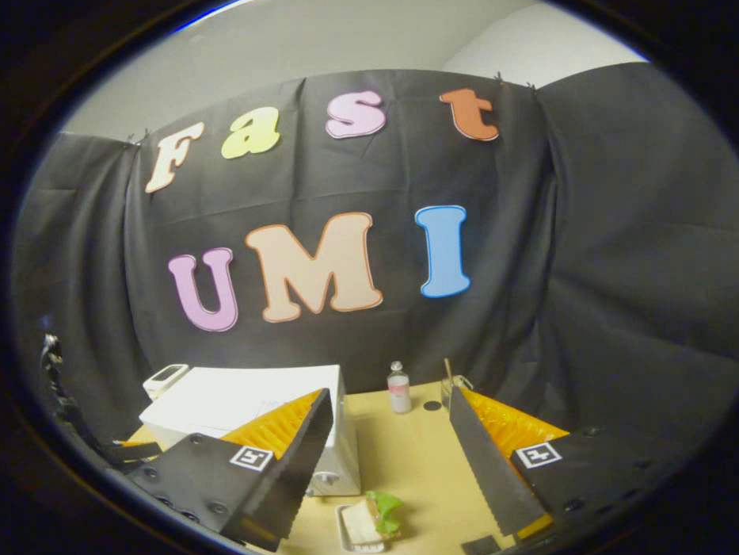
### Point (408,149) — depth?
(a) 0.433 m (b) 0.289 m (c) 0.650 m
c

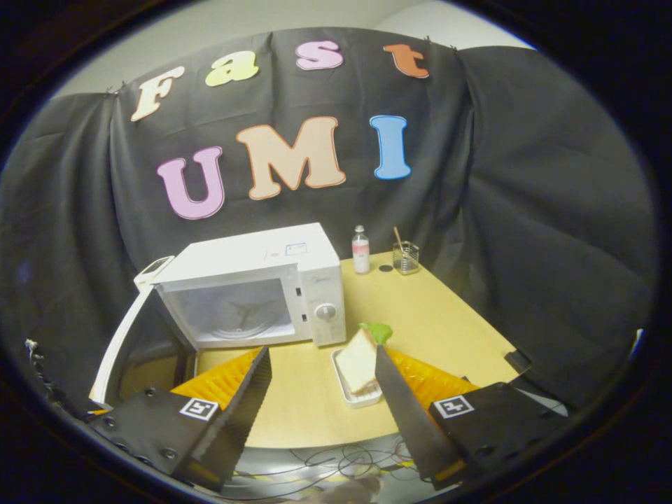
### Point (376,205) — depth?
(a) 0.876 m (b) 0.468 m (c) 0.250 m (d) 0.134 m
a

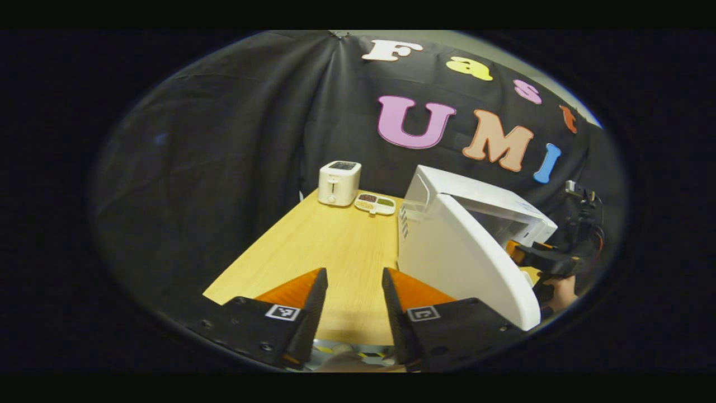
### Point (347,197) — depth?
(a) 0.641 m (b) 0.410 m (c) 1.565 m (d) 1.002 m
a

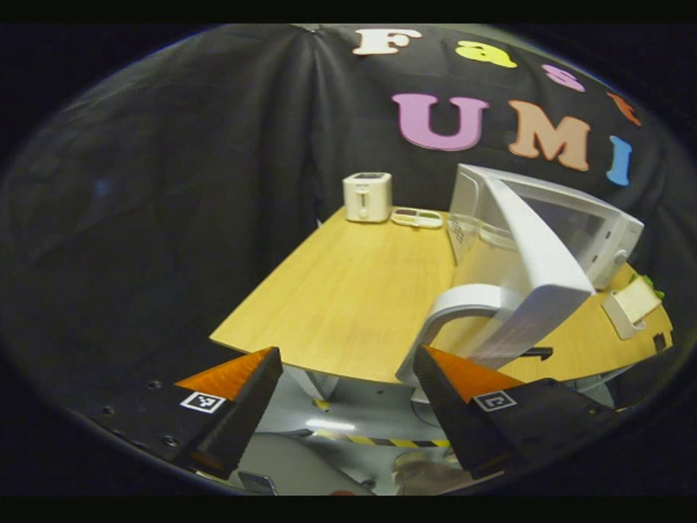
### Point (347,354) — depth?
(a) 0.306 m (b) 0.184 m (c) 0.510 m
a

